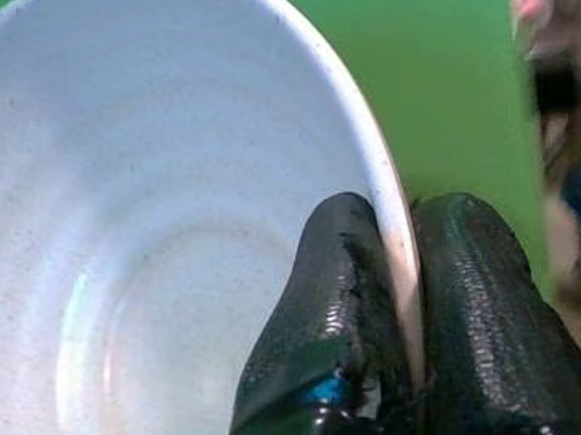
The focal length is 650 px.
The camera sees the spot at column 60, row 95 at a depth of 6.2 inches.
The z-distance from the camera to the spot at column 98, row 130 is 6.4 inches.
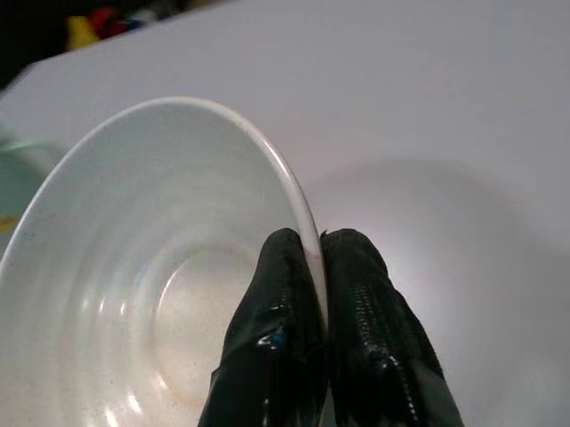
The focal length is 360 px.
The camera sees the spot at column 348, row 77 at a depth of 11.9 inches.
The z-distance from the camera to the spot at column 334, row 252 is 3.1 inches.
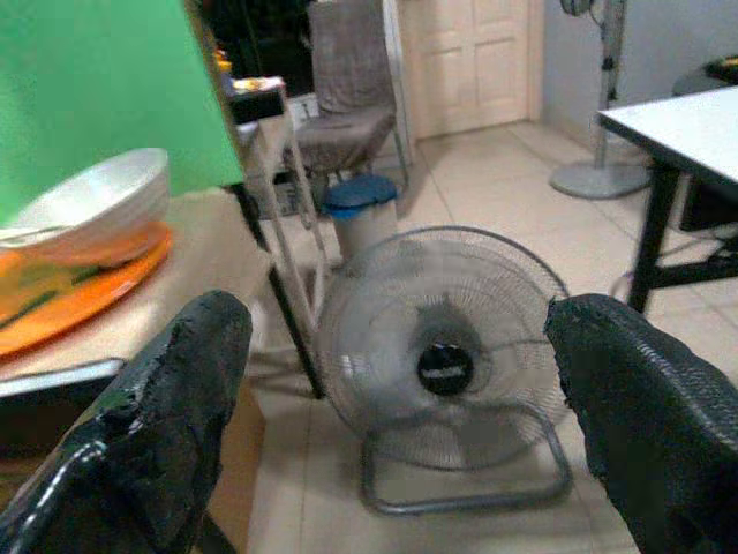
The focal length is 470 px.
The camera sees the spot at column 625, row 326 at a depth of 3.0 inches.
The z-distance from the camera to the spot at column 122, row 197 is 14.2 inches.
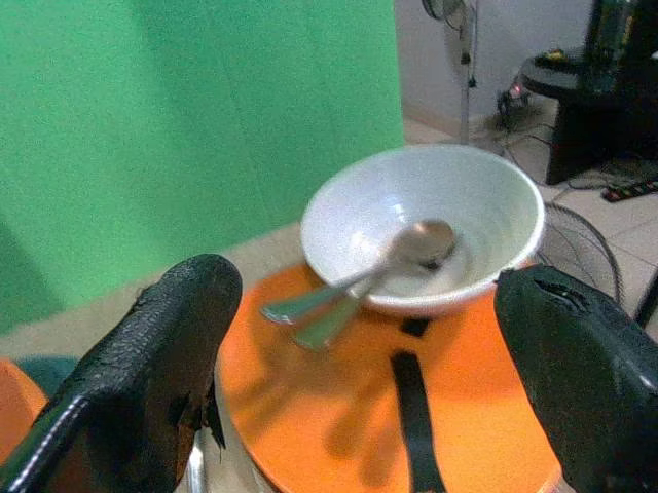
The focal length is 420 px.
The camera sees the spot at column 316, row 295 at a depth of 9.8 inches.
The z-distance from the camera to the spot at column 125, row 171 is 12.8 inches.
